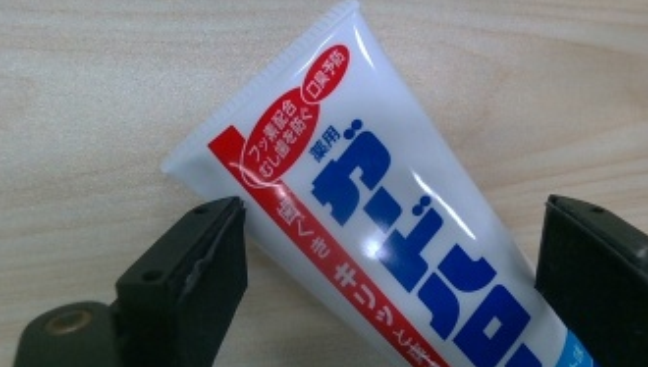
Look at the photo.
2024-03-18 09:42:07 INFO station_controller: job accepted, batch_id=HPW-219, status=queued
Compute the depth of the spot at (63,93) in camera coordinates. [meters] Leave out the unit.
0.105
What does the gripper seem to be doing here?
Getting ready to grasp a tube
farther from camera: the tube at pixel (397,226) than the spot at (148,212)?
No.
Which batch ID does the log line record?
HPW-219
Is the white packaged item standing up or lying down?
Lying down
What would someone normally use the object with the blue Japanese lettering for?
Brushing teeth
